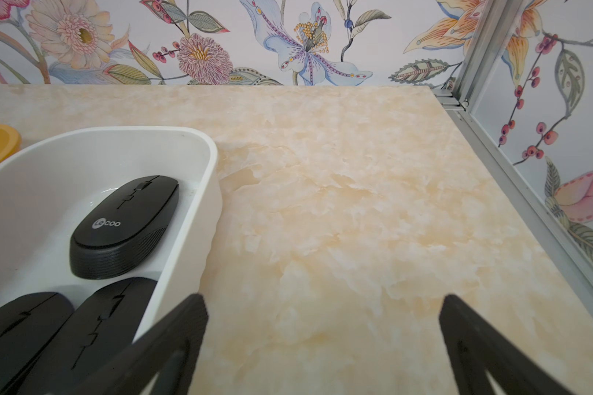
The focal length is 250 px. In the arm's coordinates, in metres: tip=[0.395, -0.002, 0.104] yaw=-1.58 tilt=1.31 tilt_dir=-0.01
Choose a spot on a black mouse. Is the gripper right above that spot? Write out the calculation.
Black mouse: pixel (115, 238)
Going straight down, the gripper lands at: (321, 375)
Error right in the image: about -0.158 m
Error up in the image: about 0.070 m
Image right, in the arm's axes = (cos(yaw), sin(yaw)) = (cos(-1.58), sin(-1.58)) = (-0.009, -1.000)
Image up, in the arm's axes = (-sin(yaw), cos(yaw)) = (1.000, -0.009)
Move = error right * image right + error up * image up = -0.158 * (-0.009, -1.000) + 0.070 * (1.000, -0.009) = (0.071, 0.157) m
New position = tip + move = (0.395, -0.002) + (0.071, 0.157) = (0.466, 0.155) m
Length of the move = sqrt(0.071^2 + 0.157^2) = 0.172 m
Lined up (within 0.02 m)? 0.172 >= 0.02, so no
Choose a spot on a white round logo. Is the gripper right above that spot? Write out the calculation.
White round logo: pixel (100, 221)
Going straight down, the gripper lands at: (321, 375)
Error right in the image: about -0.176 m
Error up in the image: about 0.082 m
Image right, in the arm's axes = (cos(yaw), sin(yaw)) = (cos(-1.58), sin(-1.58)) = (-0.009, -1.000)
Image up, in the arm's axes = (-sin(yaw), cos(yaw)) = (1.000, -0.009)
Move = error right * image right + error up * image up = -0.176 * (-0.009, -1.000) + 0.082 * (1.000, -0.009) = (0.084, 0.175) m
New position = tip + move = (0.395, -0.002) + (0.084, 0.175) = (0.479, 0.173) m
Length of the move = sqrt(0.084^2 + 0.175^2) = 0.194 m
Lined up (within 0.02 m)? 0.194 >= 0.02, so no
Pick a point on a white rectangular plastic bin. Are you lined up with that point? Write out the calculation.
White rectangular plastic bin: pixel (41, 191)
Going straight down, the gripper lands at: (321, 375)
Error right in the image: about -0.246 m
Error up in the image: about 0.111 m
Image right, in the arm's axes = (cos(yaw), sin(yaw)) = (cos(-1.58), sin(-1.58)) = (-0.009, -1.000)
Image up, in the arm's axes = (-sin(yaw), cos(yaw)) = (1.000, -0.009)
Move = error right * image right + error up * image up = -0.246 * (-0.009, -1.000) + 0.111 * (1.000, -0.009) = (0.113, 0.245) m
New position = tip + move = (0.395, -0.002) + (0.113, 0.245) = (0.508, 0.243) m
Length of the move = sqrt(0.113^2 + 0.245^2) = 0.270 m
Lined up (within 0.02 m)? 0.270 >= 0.02, so no
